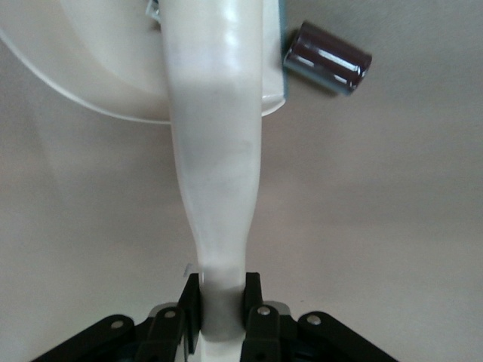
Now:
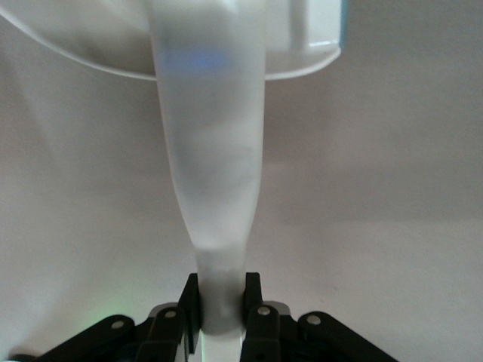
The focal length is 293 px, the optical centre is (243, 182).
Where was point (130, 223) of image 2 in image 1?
[120, 245]
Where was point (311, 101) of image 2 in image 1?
[268, 137]
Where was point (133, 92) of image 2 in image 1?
[130, 132]
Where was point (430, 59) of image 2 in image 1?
[348, 107]
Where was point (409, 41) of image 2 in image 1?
[332, 94]
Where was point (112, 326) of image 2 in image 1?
on the gripper
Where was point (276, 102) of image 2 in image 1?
hidden
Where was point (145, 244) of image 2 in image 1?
[132, 265]
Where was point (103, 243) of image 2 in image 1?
[93, 265]
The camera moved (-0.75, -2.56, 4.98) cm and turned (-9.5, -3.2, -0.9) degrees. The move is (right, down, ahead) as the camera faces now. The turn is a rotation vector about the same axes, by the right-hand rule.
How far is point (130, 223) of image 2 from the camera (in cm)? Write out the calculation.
Same point in image 1: (120, 245)
Lens distortion: small
Corrected for the turn = (120, 245) rotated by (9.5, 3.2, 0.9) degrees = (141, 193)
Shift in y = 193 - 223 = -30 px
Pixels from centre = 193 - 182 = 11 px
Depth = (focal length * move down - pixels from centre * move ahead) / shift = (293 * (-2.56) - 11 * 4.98) / (-30) = (-750.08 - 54.78) / (-30) = -804.86 / (-30) = 26.8 cm
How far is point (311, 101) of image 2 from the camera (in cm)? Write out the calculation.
Same point in image 1: (268, 137)
Lens distortion: small
Corrected for the turn = (268, 137) rotated by (9.5, 3.2, 0.9) degrees = (287, 86)
Shift in x = 287 - 311 = -24 px
Pixels from centre = 287 - 243 = 44 px
Depth = (focal length * move right - pixels from centre * move ahead) / shift = (293 * (-0.75) - 44 * 4.98) / (-24) = (-219.75 - 219.12) / (-24) = -438.87 / (-24) = 18.3 cm
